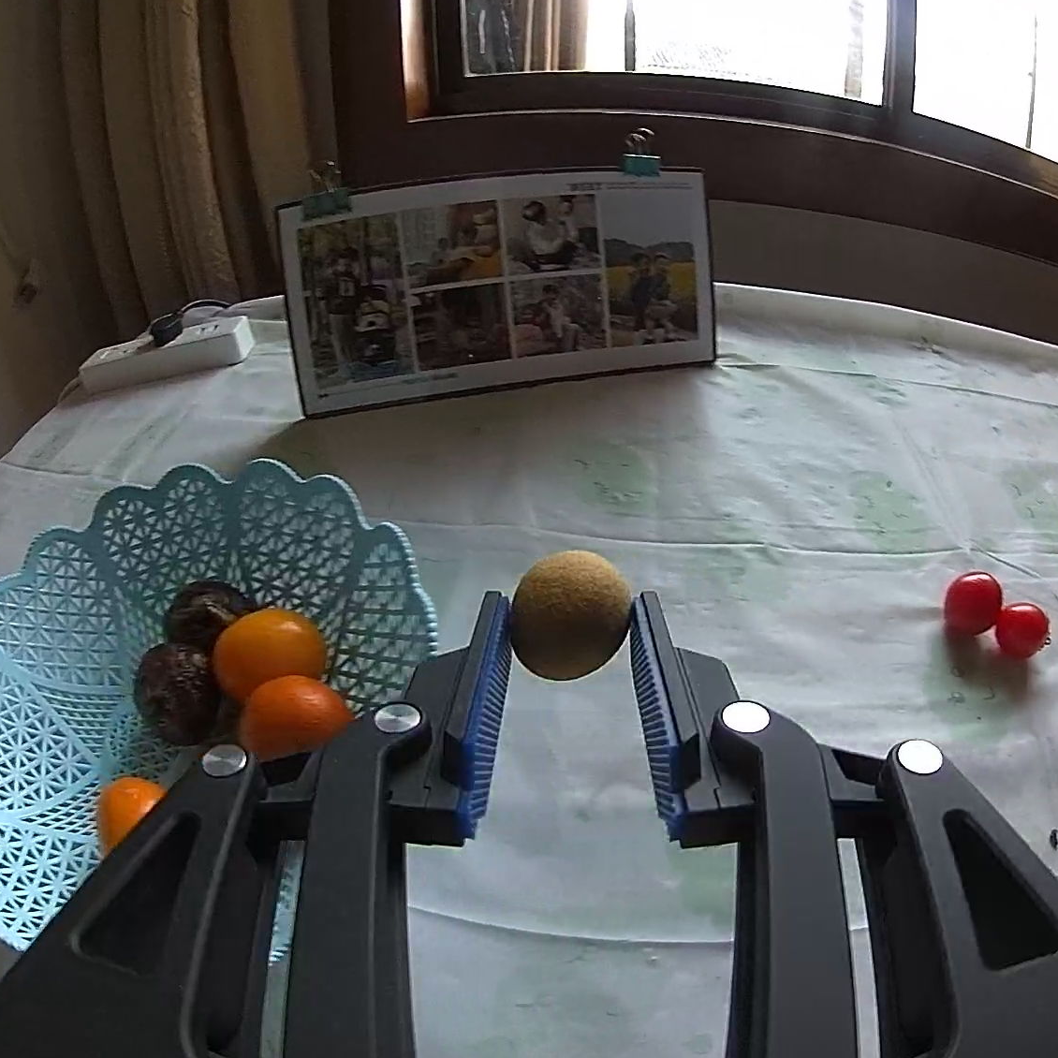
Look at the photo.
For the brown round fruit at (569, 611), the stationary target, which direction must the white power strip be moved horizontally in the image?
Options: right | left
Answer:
right
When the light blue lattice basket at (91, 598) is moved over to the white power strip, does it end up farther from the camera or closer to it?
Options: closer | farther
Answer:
farther
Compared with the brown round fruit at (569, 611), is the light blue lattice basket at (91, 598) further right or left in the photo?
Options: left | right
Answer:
left
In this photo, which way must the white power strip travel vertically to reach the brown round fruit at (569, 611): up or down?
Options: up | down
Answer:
down
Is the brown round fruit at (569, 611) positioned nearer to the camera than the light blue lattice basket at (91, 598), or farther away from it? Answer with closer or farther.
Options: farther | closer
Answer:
closer
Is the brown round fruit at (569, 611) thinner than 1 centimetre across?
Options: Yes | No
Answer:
No
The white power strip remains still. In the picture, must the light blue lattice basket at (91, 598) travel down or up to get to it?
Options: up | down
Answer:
up
